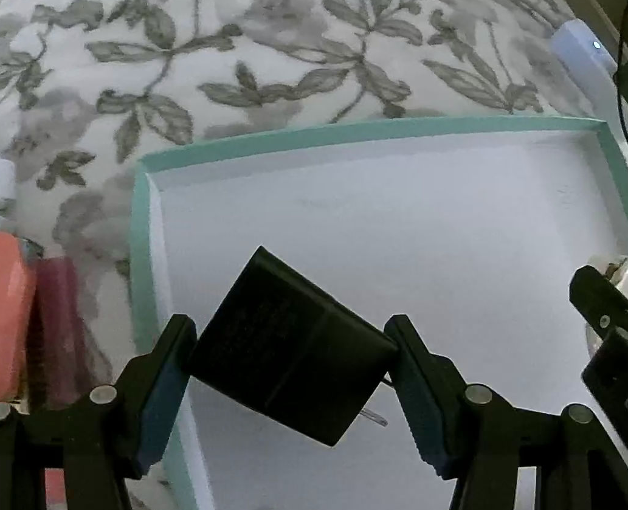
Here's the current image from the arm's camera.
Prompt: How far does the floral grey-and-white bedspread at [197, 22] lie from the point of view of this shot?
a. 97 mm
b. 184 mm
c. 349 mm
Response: b.

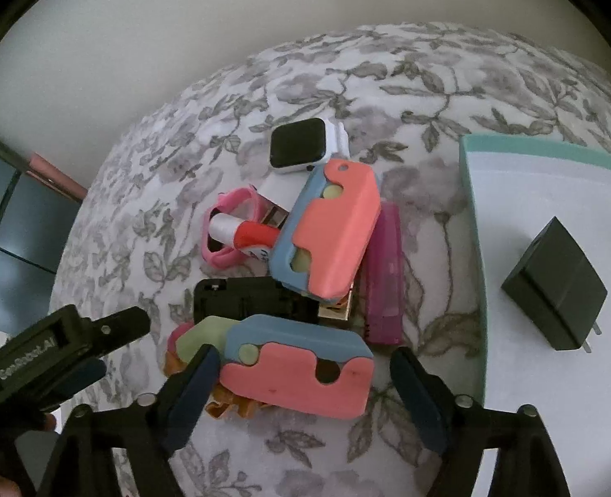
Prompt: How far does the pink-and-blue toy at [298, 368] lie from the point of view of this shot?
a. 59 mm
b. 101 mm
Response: b.

